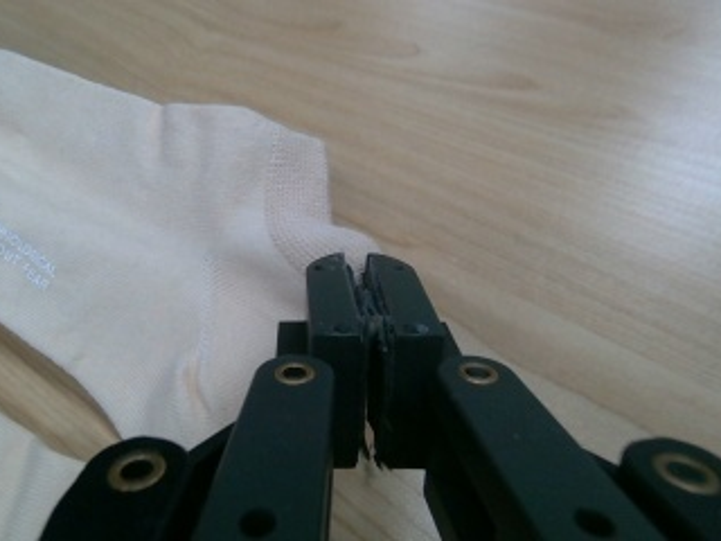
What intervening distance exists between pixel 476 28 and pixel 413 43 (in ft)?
0.10

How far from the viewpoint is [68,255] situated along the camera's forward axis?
0.393 ft

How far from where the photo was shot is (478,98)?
19.1 centimetres

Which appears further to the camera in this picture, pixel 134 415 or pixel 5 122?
pixel 5 122

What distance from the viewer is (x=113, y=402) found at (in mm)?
100

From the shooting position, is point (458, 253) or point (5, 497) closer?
point (5, 497)

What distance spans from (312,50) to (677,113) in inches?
5.61

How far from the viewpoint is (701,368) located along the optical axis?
0.420 ft

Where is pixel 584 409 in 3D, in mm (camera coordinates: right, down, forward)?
(53, 33, 122)

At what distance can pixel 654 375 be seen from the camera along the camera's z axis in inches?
5.01

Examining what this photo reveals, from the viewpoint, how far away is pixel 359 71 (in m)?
0.20

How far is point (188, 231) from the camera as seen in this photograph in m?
0.12

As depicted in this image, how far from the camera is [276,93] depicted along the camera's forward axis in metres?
0.20

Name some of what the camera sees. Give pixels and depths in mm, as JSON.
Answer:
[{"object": "ribbed cuff", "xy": [298, 190], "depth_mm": 121}]

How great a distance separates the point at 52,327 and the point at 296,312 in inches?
2.38

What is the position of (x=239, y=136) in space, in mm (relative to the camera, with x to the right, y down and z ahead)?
(-31, -34, 122)

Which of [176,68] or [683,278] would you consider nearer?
[683,278]

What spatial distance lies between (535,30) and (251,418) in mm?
218
